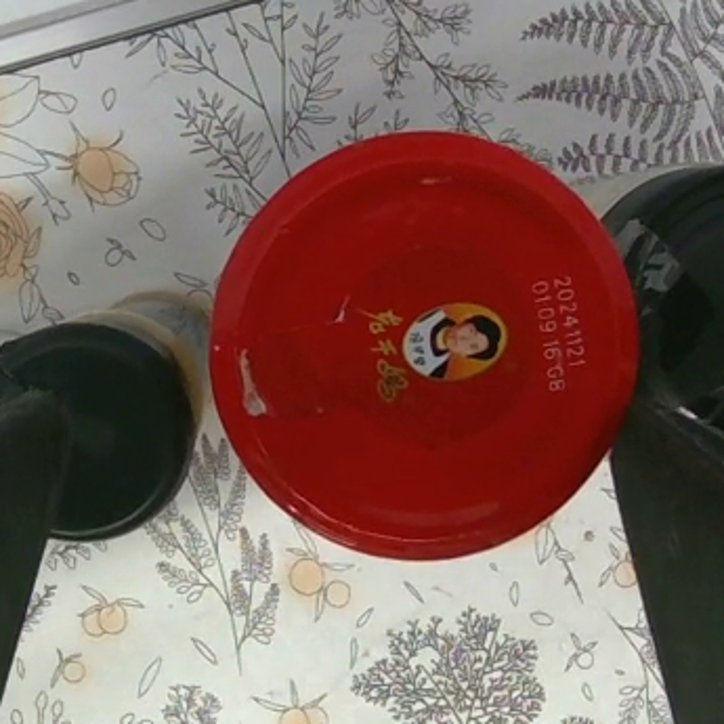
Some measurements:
20 centimetres: is the red lid at (420, 359) wider than that? (Y/N)
N
The red lid at (420, 359) — depth? Answer in centimeters.
About 13.5 centimetres
